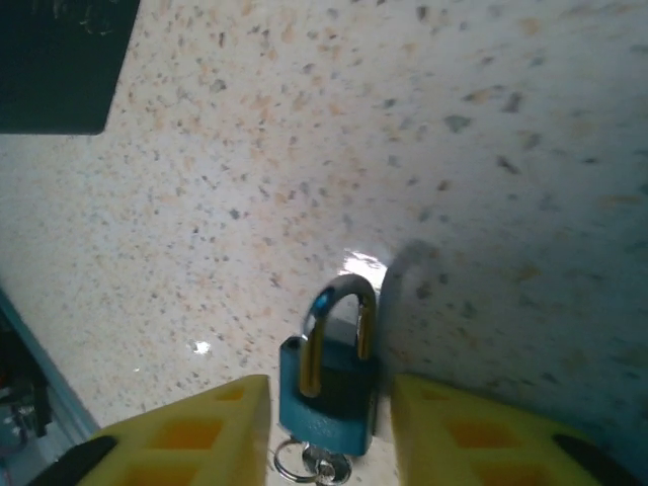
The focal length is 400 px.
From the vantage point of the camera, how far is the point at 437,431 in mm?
65

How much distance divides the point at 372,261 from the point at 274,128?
0.04 m

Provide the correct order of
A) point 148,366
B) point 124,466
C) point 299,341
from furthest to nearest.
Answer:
point 148,366, point 299,341, point 124,466

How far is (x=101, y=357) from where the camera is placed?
0.23m

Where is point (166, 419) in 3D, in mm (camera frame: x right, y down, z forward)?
(-29, 31, 71)

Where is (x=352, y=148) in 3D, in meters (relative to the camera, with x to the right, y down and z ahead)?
(0.006, -0.022, 0.088)

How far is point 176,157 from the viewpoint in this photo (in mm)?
134

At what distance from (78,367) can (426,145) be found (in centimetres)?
27.6

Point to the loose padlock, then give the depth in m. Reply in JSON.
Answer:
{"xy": [329, 393], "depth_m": 0.092}

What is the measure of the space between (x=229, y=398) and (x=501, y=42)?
8.1 cm

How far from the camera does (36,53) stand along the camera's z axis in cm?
12.7

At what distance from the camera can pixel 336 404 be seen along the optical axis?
9.2 cm

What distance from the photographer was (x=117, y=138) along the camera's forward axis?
0.16 m

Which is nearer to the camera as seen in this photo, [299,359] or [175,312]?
[299,359]

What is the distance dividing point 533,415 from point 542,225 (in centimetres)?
3.3

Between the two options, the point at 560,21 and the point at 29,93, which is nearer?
the point at 560,21

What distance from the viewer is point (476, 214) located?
0.07 metres

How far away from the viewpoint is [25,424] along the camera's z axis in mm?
360
